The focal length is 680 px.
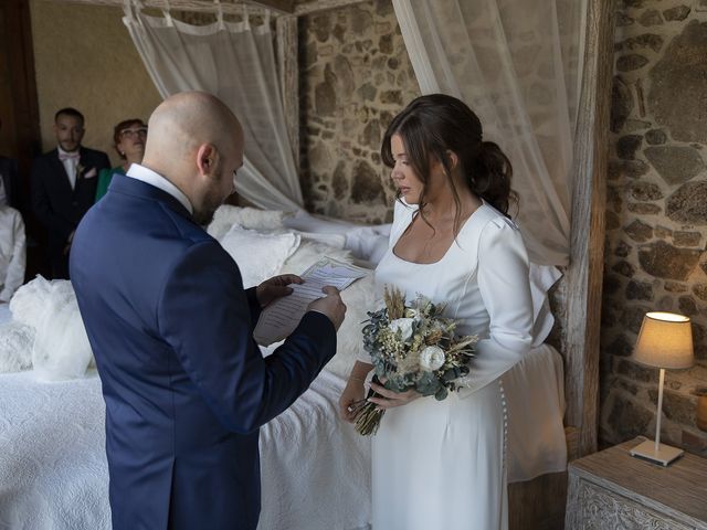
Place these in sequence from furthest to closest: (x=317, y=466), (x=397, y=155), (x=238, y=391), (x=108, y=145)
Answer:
(x=108, y=145), (x=317, y=466), (x=397, y=155), (x=238, y=391)

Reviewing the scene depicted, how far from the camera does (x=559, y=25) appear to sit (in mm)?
2576

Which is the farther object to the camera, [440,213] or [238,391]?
[440,213]

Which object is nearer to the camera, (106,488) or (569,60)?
(106,488)

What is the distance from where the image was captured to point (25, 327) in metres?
2.80

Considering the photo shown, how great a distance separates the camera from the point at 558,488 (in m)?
3.00

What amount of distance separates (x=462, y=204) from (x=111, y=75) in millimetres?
4752

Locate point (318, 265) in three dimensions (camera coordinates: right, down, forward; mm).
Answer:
(-98, 2, 1916)

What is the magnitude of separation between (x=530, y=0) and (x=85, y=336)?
81.2 inches

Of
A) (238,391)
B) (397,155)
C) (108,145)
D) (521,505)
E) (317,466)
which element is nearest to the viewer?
(238,391)

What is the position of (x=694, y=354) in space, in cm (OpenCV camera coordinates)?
(140, 37, 279)

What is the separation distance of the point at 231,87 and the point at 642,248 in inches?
106

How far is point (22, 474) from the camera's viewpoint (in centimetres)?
190

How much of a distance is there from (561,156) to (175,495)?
1996 millimetres

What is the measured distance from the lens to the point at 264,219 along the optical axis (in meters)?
3.99

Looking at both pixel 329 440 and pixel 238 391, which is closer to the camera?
pixel 238 391

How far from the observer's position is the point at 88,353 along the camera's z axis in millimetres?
2568

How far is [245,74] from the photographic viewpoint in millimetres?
4410

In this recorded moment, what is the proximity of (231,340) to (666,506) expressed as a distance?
178 centimetres

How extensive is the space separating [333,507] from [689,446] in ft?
5.19

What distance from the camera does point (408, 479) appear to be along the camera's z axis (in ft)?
6.13

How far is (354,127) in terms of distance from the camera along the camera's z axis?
4.44 meters

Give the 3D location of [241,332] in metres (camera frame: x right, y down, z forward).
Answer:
(-0.20, 0.12, 1.23)
